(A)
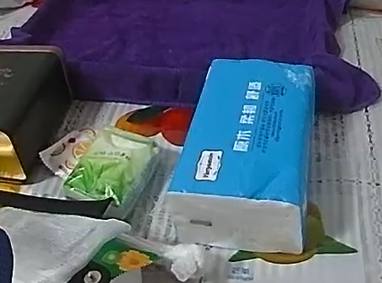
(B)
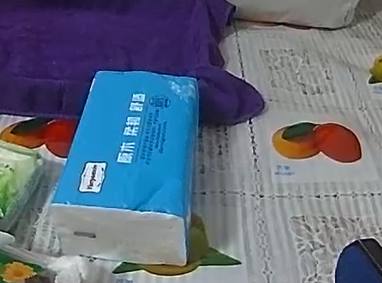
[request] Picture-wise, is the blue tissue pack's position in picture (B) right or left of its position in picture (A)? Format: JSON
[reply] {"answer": "left"}
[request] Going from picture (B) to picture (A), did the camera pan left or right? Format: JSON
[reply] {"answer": "left"}
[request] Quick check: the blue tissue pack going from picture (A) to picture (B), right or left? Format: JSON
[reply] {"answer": "left"}
